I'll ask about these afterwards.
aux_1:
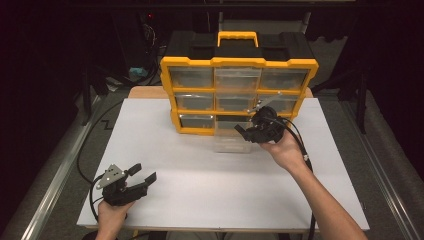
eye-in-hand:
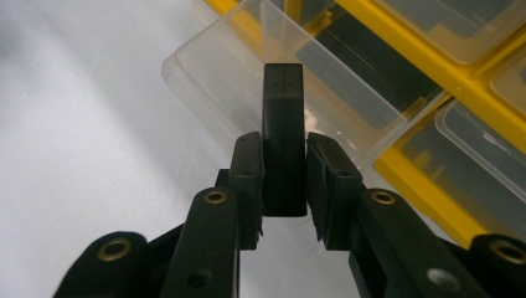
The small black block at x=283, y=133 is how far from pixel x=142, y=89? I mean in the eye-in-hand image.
Around 0.219 m, point to point.
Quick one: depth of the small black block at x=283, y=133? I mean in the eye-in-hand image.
Approximately 0.091 m.
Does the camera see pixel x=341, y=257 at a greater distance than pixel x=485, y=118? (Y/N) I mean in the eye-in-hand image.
Y.
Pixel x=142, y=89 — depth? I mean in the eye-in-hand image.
Close to 0.262 m.
